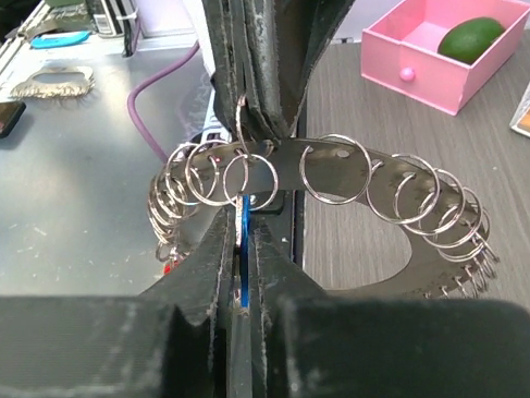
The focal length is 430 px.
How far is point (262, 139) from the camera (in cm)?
13.2
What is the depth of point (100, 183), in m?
0.562
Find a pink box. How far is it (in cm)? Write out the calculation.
Location: (402, 61)
Endpoints: (385, 15), (501, 64)
Span in the image = √((501 - 385)² + (64 - 15)²) = 126 px
Actual span ≈ 16.8 cm
Distance = focal length · actual span / span in the image = 430 · 16.8 / 126 = 57.3 cm
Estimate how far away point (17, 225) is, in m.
0.538
